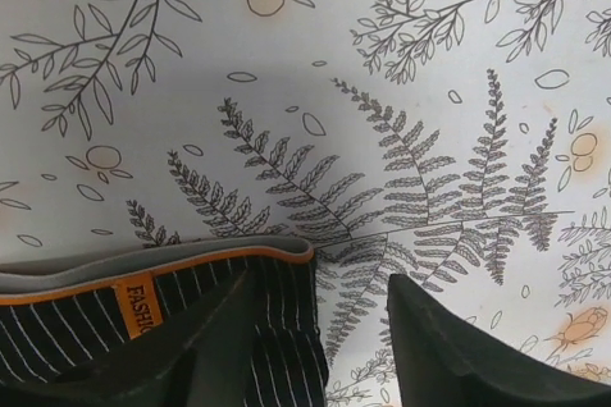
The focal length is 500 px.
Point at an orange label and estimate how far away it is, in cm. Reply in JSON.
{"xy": [135, 291], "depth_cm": 14.3}
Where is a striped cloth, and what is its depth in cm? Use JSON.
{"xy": [26, 338], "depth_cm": 14.4}
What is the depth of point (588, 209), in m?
0.169
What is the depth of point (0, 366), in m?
0.147
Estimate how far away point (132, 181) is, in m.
0.131
